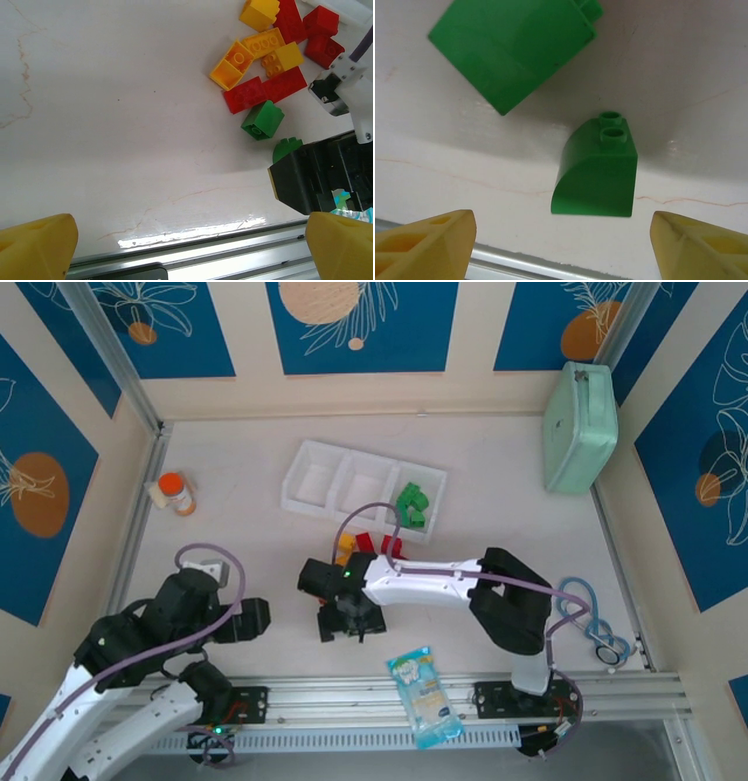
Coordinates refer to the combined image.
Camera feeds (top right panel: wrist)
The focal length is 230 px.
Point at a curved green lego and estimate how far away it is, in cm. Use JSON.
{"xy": [599, 175], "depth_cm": 8.0}
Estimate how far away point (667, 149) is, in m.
0.11
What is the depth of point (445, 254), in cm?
7.2
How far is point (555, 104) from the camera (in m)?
0.10
